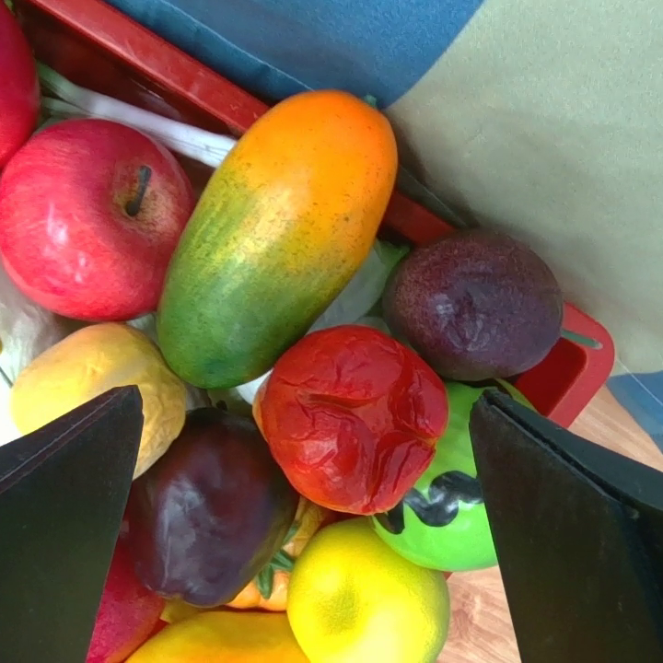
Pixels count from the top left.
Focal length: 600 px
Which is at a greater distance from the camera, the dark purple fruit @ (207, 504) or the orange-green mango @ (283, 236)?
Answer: The dark purple fruit.
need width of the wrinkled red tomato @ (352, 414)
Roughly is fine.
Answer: 58mm.
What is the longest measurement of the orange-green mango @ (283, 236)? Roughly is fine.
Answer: 111mm.
